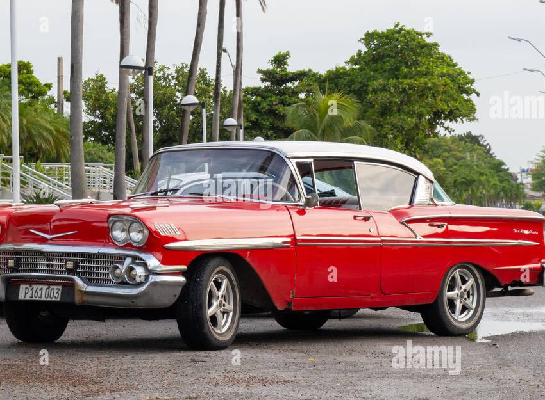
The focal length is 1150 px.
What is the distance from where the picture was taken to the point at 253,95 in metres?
71.2

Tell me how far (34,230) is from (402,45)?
61921mm

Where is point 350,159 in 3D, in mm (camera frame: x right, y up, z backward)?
(728, 377, -10817)

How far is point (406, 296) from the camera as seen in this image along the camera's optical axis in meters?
10.6

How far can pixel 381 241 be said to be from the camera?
10381 millimetres

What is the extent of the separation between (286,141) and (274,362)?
2682mm

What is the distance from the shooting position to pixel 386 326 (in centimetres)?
1200

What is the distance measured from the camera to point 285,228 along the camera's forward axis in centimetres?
959

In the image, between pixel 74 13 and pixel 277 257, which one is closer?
pixel 277 257

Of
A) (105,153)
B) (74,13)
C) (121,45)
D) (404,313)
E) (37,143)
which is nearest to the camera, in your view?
(404,313)

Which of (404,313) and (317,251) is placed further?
(404,313)

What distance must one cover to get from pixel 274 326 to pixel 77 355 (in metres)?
3.22

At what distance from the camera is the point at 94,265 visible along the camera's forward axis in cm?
886

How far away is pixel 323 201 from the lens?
10.3 m

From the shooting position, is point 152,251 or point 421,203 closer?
point 152,251

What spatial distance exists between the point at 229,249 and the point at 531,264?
13.1 ft

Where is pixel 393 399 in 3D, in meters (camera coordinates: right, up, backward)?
(0.76, -1.25, -7.23)

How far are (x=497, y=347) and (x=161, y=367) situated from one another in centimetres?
329

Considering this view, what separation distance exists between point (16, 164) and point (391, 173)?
8.75 meters

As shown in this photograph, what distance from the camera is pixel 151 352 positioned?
9304 millimetres

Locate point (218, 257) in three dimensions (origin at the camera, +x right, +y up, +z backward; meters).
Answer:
(-0.43, -0.46, -9.17)

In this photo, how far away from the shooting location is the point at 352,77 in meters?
69.6

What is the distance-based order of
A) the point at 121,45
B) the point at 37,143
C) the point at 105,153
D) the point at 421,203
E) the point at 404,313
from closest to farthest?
the point at 421,203
the point at 404,313
the point at 121,45
the point at 37,143
the point at 105,153
